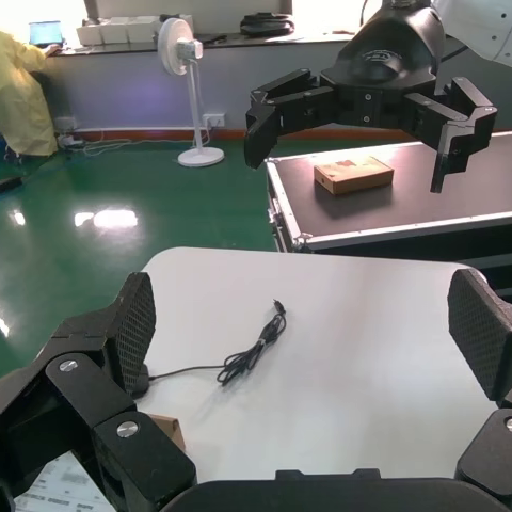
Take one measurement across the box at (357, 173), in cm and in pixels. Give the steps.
True size ≈ 27.0 cm
Endpoints: (316, 182), (391, 167)
Size in the image = √((391 - 316)² + (182 - 167)²) = 76 px
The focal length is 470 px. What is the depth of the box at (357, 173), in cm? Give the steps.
Depth = focal length · true size / size in the image = 470 · 27.0 / 76 = 167.0 cm
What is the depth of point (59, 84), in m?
3.456
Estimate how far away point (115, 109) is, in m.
3.521
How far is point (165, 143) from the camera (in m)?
3.609
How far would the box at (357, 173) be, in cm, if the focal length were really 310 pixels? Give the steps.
Depth = focal length · true size / size in the image = 310 · 27.0 / 76 = 110.1 cm
